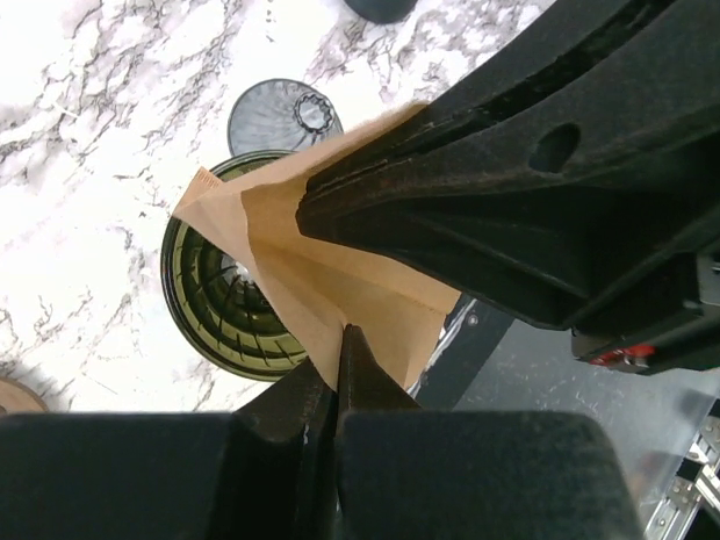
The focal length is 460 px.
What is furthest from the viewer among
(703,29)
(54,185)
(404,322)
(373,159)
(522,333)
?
(522,333)

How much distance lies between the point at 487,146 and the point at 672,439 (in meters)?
0.751

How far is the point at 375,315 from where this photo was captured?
15.1 centimetres

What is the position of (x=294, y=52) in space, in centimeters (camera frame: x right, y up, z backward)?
(-6.1, 20.1, -42.4)

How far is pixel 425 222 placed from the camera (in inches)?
4.38

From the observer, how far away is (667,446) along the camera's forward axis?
0.636 m

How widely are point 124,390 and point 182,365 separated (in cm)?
4.8

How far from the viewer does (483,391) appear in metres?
0.511

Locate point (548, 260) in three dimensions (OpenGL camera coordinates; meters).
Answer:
(0.044, 0.002, -0.104)

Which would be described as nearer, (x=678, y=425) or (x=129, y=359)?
(x=129, y=359)

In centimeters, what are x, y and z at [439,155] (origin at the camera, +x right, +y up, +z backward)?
(1.7, 2.4, -9.5)

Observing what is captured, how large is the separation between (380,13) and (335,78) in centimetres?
7.7

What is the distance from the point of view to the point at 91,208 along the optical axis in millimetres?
361

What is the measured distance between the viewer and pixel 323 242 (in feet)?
0.485

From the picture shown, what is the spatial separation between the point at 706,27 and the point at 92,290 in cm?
40.2

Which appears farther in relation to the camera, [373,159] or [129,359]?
[129,359]

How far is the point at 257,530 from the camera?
0.044 m

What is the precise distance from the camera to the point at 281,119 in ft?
1.378

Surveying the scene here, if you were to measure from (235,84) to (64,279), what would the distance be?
0.705ft

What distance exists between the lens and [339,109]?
1.452 ft

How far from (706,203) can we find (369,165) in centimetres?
7.0

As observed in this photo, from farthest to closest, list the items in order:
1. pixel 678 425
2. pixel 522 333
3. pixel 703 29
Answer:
pixel 678 425 → pixel 522 333 → pixel 703 29

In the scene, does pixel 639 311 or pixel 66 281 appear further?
pixel 66 281
